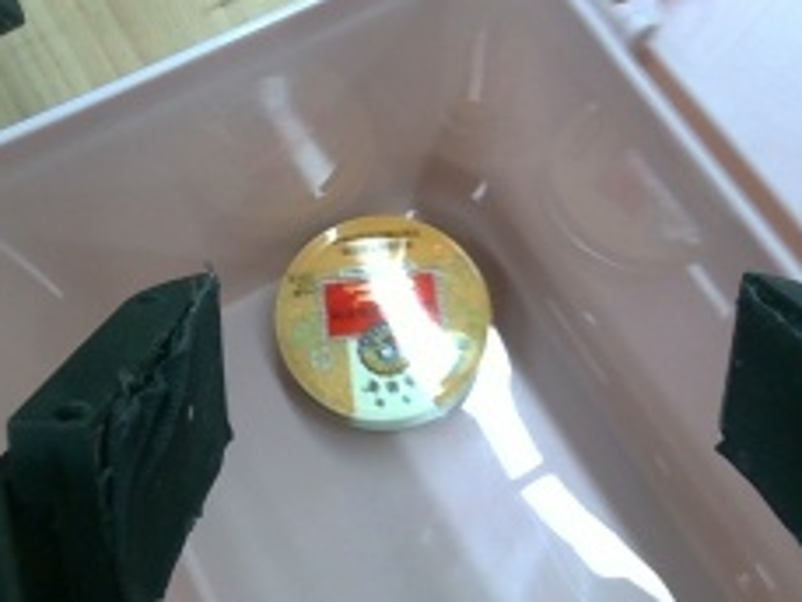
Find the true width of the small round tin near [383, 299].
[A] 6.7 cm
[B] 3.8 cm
A
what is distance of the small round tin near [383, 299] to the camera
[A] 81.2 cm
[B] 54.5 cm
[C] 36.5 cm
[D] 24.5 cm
D
